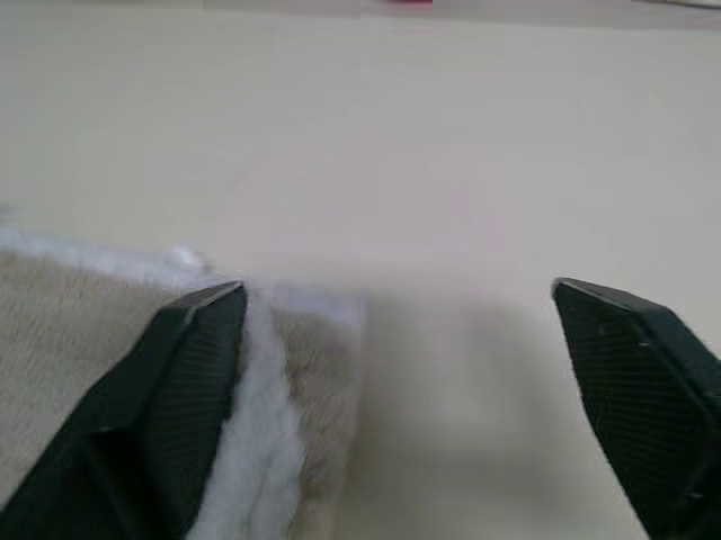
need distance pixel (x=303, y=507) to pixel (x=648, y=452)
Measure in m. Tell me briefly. About 0.059 metres apart.
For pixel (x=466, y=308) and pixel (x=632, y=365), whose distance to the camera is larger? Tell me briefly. Pixel (x=466, y=308), I'd say.
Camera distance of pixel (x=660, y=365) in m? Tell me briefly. Maybe 0.065 metres.
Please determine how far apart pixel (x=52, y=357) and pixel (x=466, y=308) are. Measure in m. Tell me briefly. That's roughly 0.104 metres.
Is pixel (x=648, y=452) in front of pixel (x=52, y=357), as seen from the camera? yes
